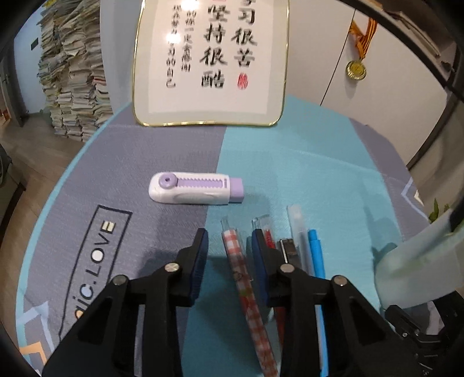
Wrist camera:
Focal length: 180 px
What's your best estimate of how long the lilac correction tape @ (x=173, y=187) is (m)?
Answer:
It's about 0.08 m long.
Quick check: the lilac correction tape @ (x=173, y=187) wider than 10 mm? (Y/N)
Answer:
Y
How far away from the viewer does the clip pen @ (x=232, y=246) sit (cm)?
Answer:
Roughly 12 cm.
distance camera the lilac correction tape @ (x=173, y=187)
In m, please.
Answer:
It's roughly 0.13 m from the lens.
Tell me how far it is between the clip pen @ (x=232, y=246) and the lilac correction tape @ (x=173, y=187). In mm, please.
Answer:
It's about 63 mm.
